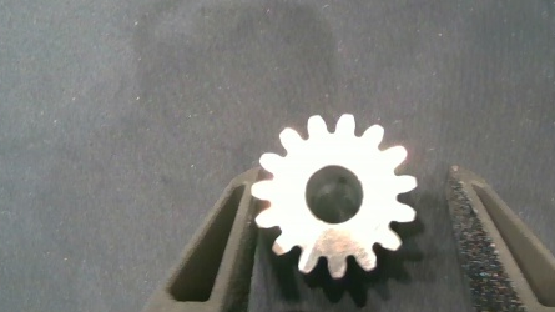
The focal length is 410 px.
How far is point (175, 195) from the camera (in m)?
0.131
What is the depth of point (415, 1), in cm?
13.4
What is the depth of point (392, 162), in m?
0.102
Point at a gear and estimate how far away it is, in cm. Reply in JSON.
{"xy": [336, 186], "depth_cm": 11.5}
